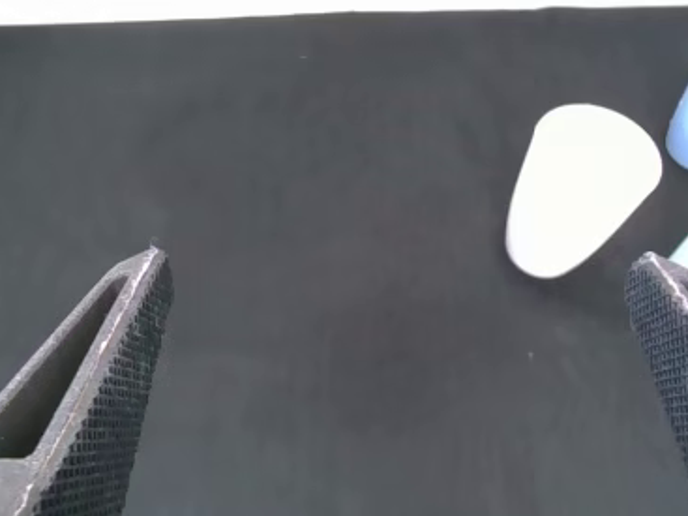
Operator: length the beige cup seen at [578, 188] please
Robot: 11.2 centimeters
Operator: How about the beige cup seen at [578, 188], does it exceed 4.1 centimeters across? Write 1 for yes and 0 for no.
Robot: 1
